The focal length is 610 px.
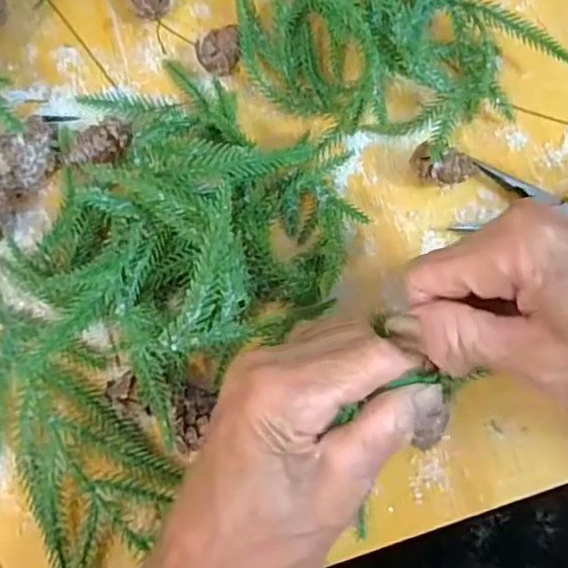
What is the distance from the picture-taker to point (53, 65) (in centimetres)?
35.0

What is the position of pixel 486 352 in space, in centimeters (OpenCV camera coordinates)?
(7.0, 2.3, 21.0)

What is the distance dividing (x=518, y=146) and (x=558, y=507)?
212 mm

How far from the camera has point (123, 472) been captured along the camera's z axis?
0.303 m

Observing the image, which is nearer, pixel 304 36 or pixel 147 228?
pixel 147 228

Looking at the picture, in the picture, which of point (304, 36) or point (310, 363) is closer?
point (310, 363)

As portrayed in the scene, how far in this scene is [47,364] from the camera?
0.318m

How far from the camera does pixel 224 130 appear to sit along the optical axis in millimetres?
320

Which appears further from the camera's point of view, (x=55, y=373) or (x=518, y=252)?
(x=55, y=373)

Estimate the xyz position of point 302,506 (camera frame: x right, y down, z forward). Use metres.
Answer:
(0.007, 0.073, 0.216)

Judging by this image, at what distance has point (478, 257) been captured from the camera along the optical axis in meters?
0.213

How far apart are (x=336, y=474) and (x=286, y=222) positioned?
142 millimetres

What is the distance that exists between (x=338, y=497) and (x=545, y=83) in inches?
10.05

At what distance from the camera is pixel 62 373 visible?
318 mm

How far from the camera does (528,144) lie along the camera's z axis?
328 millimetres

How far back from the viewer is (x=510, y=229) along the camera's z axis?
0.680ft

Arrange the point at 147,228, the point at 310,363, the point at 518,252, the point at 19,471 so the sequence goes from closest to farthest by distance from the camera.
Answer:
the point at 518,252 < the point at 310,363 < the point at 147,228 < the point at 19,471

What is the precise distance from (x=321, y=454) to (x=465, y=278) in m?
0.080

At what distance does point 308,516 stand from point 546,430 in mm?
149

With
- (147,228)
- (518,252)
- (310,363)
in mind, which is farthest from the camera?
(147,228)

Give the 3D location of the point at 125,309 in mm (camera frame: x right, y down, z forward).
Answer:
(-68, 10, 275)

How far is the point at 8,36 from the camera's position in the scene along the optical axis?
1.161 ft

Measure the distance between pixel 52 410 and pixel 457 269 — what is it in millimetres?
204
